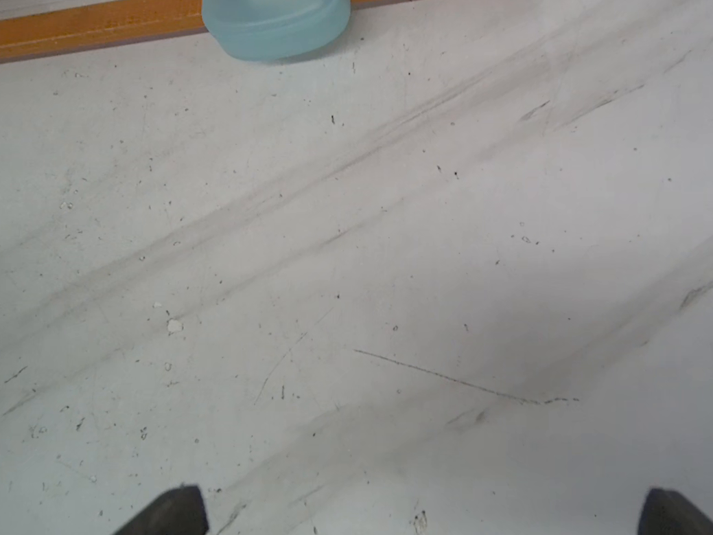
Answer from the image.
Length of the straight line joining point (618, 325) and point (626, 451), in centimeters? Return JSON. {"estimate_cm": 4.6}
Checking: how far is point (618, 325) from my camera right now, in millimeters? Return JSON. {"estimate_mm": 181}
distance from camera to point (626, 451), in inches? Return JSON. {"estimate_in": 6.7}
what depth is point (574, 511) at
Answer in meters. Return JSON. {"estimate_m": 0.171}
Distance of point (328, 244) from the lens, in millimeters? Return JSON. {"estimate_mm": 231}
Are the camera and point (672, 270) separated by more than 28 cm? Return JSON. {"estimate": false}
